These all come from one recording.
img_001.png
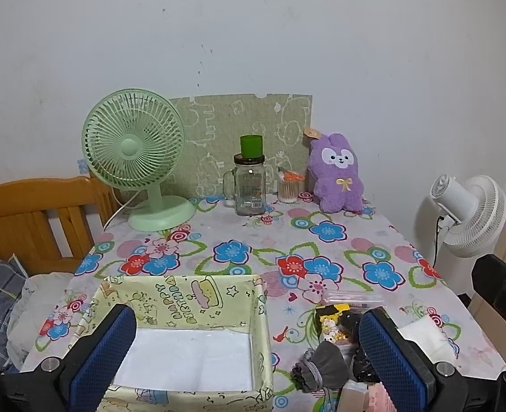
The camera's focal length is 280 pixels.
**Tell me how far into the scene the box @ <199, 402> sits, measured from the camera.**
17.0 cm

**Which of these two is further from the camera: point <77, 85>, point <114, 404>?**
Point <77, 85>

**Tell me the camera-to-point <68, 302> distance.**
37.9 cm

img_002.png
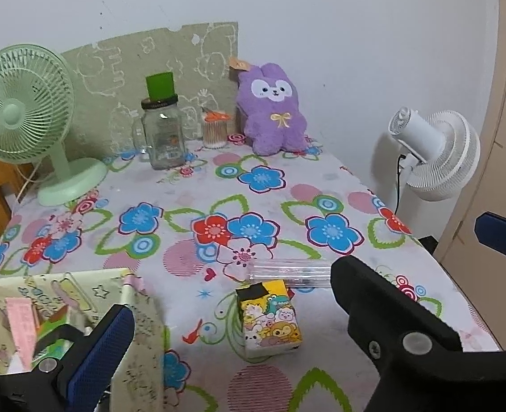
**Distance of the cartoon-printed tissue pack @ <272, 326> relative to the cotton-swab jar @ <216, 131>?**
45.2 cm

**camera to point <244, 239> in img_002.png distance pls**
36.0 cm

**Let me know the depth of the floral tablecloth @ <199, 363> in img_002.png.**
22.1 cm

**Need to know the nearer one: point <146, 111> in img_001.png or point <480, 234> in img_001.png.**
Point <146, 111> in img_001.png

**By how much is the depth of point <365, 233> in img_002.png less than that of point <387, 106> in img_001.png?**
35.7 cm

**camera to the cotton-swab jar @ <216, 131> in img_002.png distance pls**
58.0 cm

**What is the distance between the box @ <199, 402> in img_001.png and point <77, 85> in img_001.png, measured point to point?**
80.0 cm

